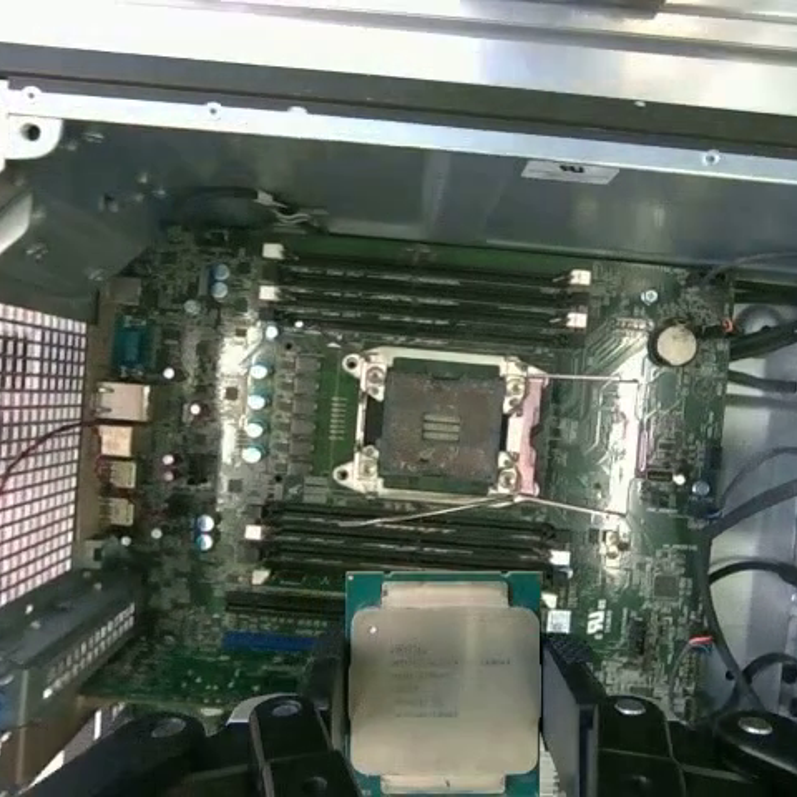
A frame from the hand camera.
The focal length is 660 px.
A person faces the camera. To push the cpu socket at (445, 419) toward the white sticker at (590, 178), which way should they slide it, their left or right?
left

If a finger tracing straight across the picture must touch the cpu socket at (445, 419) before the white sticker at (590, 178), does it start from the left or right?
left

